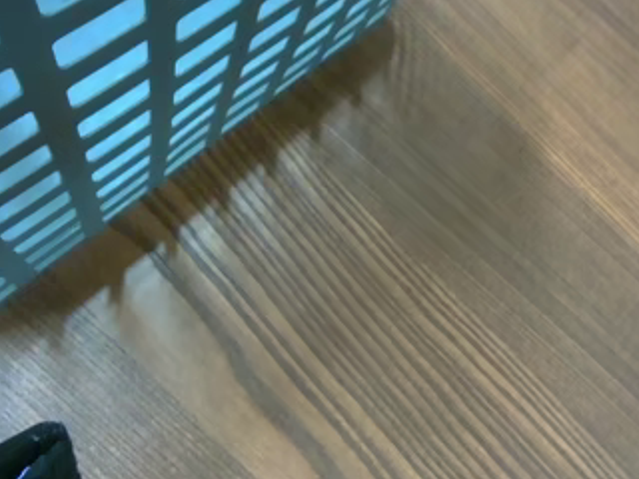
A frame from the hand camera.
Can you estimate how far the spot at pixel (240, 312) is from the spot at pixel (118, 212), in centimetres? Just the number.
8
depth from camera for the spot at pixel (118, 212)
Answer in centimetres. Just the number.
34
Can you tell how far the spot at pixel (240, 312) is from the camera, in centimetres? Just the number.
36
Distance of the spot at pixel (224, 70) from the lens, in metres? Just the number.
0.26
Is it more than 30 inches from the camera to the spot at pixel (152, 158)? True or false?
false
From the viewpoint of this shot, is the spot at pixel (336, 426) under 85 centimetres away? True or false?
true
